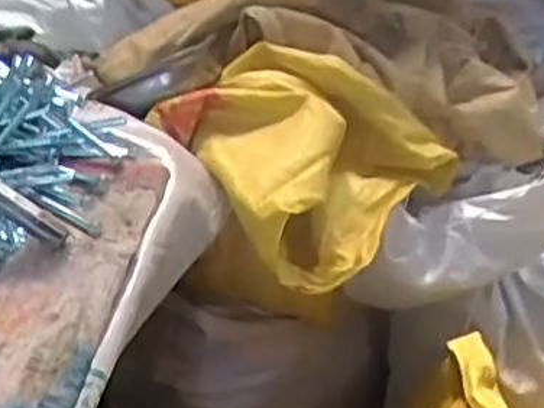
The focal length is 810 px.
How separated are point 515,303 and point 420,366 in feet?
0.535

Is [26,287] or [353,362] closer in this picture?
[26,287]

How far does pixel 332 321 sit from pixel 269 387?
0.308ft

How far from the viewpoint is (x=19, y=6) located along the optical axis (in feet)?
3.030

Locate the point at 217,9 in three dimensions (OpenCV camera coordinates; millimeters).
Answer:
(-56, -197, 825)

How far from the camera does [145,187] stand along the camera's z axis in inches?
22.82

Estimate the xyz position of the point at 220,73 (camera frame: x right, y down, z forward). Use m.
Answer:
(-0.047, -0.117, 0.726)

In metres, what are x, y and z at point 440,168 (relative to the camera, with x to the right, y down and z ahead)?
(0.150, -0.032, 0.765)

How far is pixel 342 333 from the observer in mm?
840

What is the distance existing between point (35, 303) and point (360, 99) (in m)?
0.371

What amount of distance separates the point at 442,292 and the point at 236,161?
24.6cm

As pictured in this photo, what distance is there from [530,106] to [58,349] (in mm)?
584

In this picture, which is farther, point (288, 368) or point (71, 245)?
point (288, 368)

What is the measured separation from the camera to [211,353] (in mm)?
767

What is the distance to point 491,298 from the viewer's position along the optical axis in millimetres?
770

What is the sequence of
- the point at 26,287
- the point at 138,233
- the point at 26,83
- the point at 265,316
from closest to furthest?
the point at 26,287, the point at 138,233, the point at 26,83, the point at 265,316

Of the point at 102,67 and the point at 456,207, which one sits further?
the point at 102,67

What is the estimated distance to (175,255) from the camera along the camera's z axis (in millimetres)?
561

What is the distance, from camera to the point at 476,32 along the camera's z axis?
2.894ft

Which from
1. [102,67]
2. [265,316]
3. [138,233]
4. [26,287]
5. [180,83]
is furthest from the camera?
[102,67]

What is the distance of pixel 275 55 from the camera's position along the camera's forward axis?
2.416 ft

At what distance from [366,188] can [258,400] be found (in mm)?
262

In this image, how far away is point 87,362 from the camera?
1.453 feet
